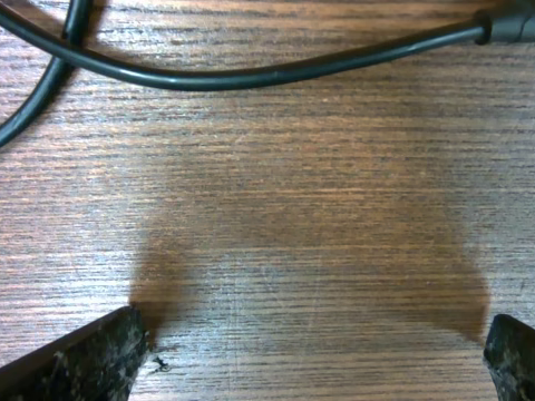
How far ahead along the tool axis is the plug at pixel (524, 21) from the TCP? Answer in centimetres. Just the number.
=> 0.6
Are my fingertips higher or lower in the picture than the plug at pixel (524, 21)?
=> lower
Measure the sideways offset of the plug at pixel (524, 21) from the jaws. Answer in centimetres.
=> 4.0 right
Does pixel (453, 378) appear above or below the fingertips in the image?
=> below
